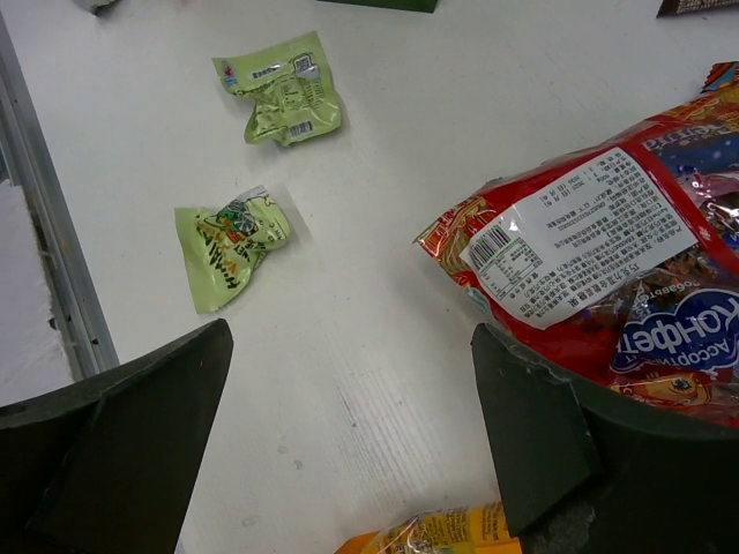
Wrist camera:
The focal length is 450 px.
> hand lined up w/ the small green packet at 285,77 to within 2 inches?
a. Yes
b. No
b
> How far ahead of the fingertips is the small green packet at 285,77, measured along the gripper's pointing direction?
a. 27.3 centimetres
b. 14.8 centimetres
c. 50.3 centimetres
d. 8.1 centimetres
a
